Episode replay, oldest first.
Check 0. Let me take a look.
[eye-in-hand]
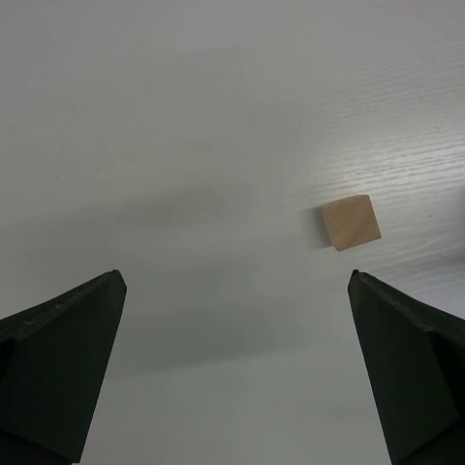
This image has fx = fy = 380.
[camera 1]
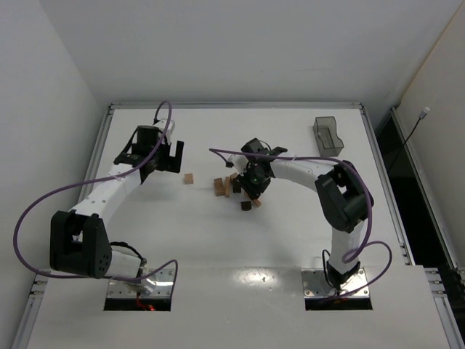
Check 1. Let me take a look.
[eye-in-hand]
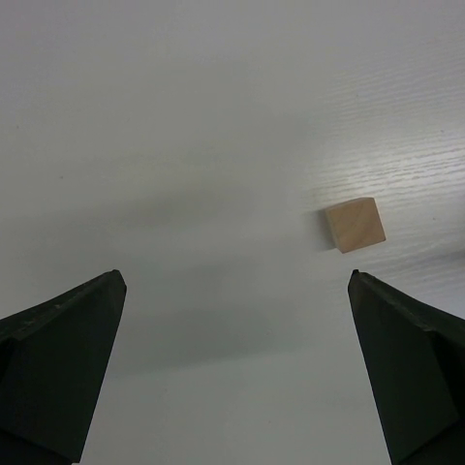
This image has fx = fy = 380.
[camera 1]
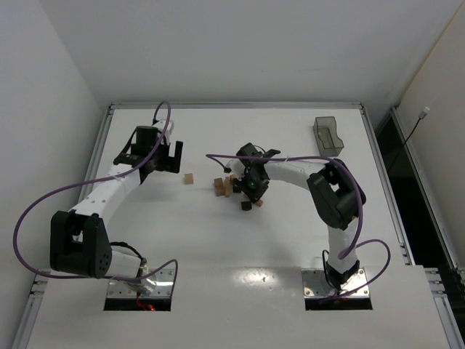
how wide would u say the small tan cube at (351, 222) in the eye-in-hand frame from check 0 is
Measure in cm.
Approximately 3.1 centimetres.
